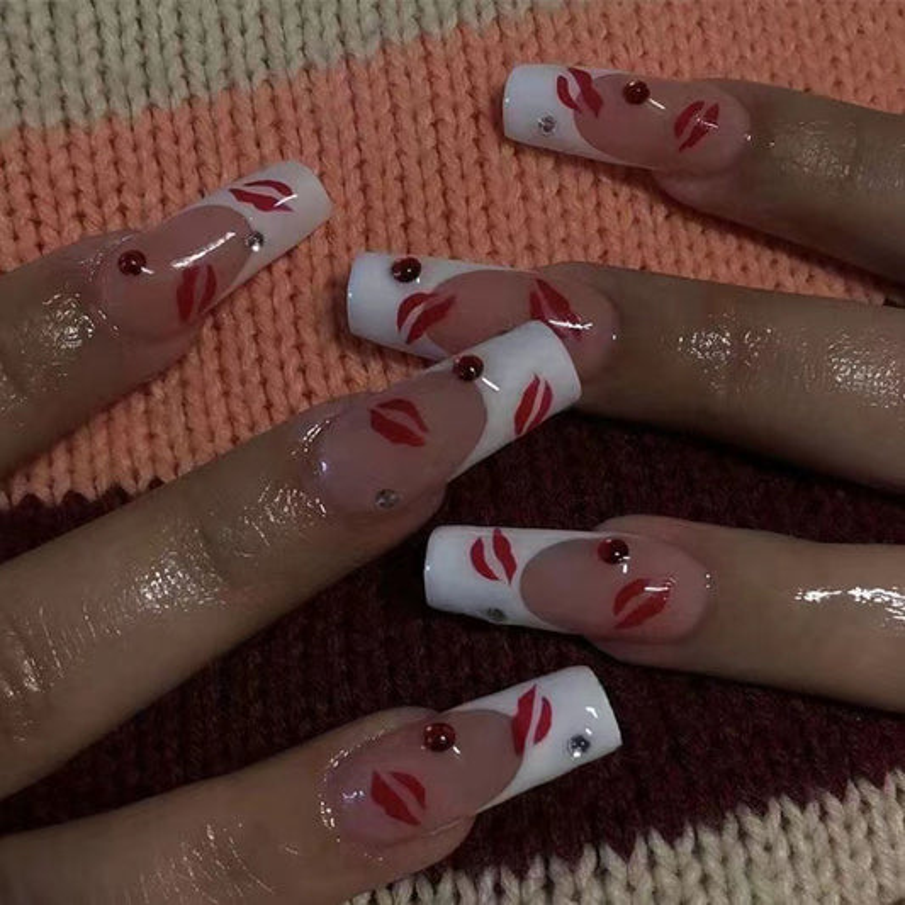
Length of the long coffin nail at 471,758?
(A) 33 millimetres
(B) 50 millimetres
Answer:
(A)
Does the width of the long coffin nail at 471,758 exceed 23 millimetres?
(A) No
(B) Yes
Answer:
(A)
